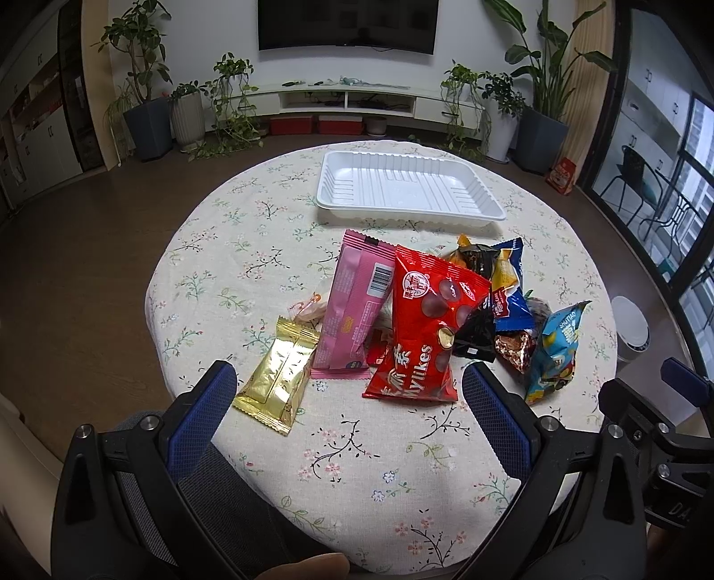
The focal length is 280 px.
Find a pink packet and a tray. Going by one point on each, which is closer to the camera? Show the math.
Pink packet: at (365, 264), depth: about 19.0 cm
Tray: at (360, 184), depth: about 43.3 cm
Comparison: 19.0 < 43.3
Closer: pink packet
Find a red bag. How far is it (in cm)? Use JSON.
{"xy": [437, 295], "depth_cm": 17.4}
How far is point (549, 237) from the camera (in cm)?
37.9
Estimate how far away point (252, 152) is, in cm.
166.6
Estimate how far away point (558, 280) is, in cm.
30.8
